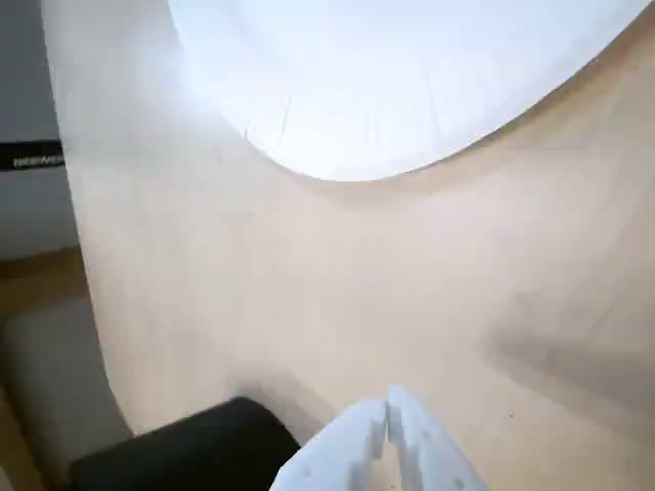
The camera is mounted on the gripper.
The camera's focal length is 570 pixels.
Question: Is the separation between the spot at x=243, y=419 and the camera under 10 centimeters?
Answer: No

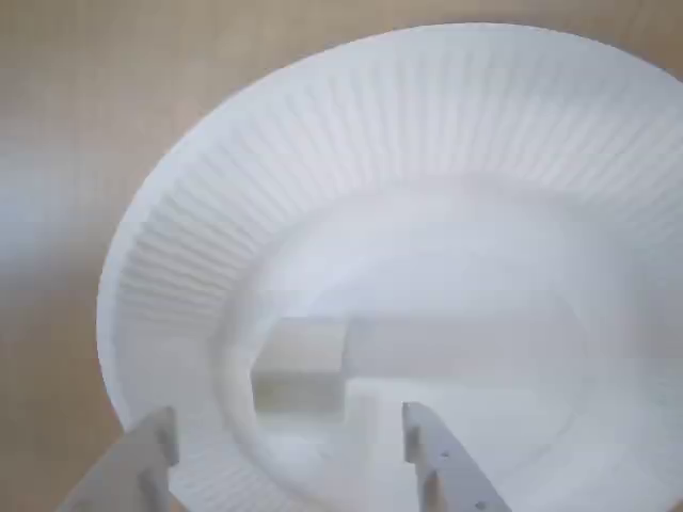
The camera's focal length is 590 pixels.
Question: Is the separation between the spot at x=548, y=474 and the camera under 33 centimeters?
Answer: Yes

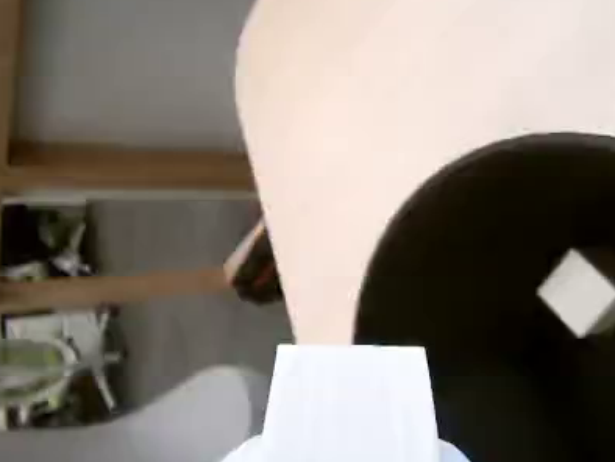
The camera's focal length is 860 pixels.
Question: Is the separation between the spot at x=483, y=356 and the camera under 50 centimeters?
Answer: Yes

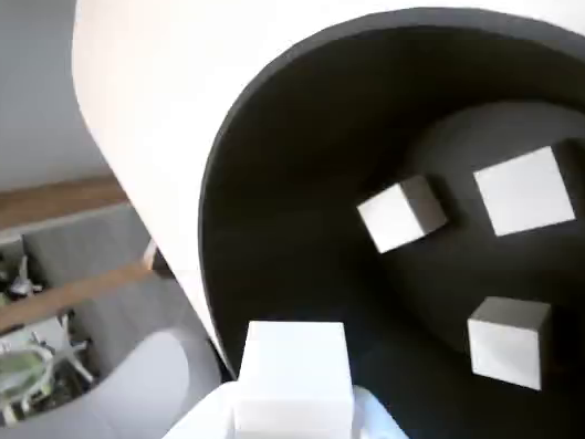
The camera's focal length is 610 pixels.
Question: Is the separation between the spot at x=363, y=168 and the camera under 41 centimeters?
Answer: Yes

